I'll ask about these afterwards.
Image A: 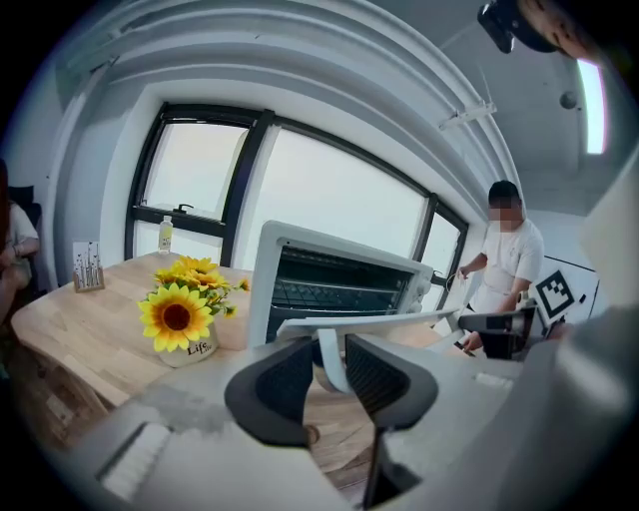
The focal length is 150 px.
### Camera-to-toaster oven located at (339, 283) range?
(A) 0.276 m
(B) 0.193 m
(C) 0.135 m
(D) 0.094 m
A

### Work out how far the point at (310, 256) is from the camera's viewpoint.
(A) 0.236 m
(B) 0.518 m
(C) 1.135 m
A

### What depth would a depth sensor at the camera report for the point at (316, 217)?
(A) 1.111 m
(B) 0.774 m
A

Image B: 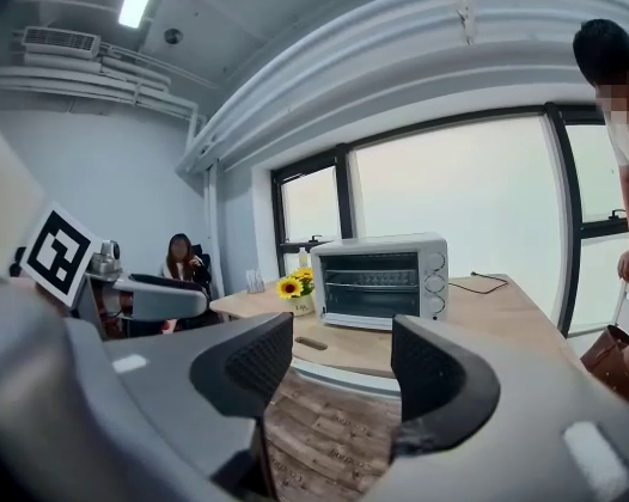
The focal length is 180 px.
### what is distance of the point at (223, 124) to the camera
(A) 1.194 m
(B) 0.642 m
A

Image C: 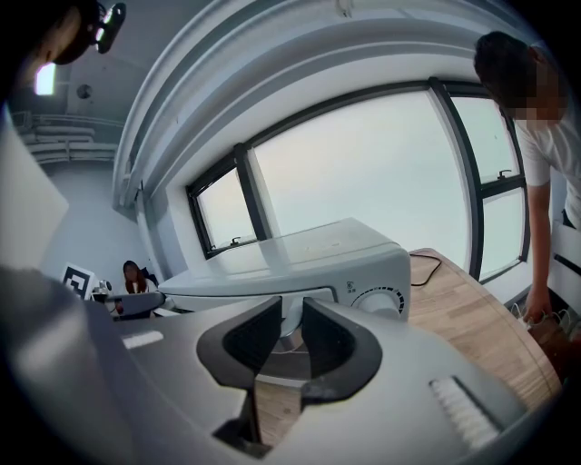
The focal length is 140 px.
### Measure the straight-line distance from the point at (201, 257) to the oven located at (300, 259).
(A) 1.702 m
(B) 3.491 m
A

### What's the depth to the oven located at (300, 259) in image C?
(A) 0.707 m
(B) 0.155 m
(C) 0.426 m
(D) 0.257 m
B

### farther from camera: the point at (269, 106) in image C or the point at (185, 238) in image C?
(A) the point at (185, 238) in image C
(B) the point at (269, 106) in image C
A

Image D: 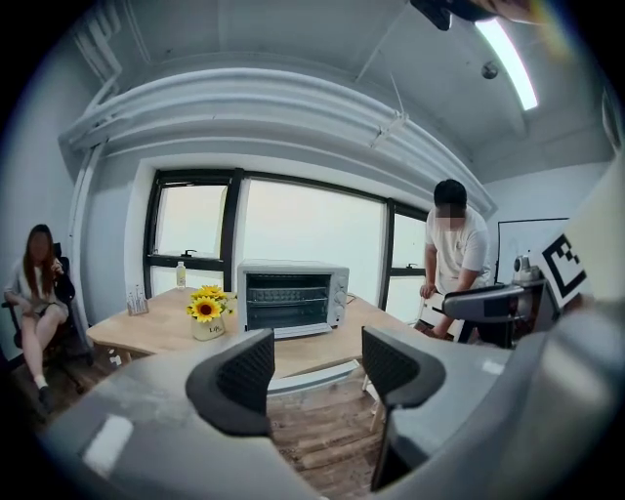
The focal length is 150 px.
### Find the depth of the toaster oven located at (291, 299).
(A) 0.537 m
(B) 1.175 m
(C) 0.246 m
A

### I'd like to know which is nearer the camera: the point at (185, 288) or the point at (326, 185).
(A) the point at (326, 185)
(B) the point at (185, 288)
B

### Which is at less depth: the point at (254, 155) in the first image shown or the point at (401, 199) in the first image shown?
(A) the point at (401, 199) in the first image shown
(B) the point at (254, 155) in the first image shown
B

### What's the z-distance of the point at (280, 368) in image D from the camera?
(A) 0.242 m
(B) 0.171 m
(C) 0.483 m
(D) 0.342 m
D

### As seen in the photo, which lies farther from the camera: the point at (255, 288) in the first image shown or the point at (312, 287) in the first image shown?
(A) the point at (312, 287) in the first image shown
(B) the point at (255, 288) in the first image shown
A

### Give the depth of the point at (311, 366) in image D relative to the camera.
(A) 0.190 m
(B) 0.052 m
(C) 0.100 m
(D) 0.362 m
D

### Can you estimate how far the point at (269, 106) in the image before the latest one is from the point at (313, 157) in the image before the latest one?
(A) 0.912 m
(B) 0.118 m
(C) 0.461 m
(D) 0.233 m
C

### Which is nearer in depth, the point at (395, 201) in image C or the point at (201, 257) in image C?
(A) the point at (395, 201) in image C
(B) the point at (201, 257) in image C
A

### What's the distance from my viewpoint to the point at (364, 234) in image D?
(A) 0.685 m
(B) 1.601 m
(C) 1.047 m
B

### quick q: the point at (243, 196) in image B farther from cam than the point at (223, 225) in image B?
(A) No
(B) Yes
A

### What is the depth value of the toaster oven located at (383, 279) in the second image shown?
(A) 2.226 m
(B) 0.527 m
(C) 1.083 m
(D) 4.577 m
B

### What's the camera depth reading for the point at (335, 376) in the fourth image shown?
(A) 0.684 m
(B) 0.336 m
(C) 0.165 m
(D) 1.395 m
B

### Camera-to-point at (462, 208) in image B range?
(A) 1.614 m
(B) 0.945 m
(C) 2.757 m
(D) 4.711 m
B

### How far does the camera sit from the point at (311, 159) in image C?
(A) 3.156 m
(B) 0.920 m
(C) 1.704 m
B

